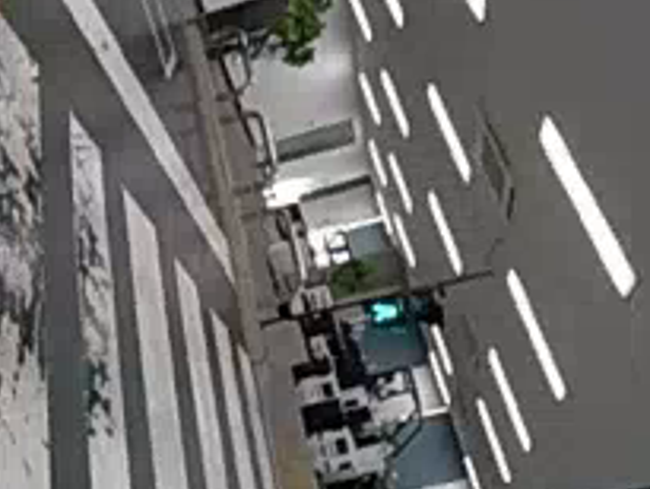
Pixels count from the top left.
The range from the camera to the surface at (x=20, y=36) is 284 centimetres.
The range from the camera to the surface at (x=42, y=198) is 261 centimetres.
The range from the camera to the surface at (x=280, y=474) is 643 centimetres.
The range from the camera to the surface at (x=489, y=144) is 650 centimetres.
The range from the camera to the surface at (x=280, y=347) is 704 centimetres.
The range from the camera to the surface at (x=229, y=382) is 543 centimetres.
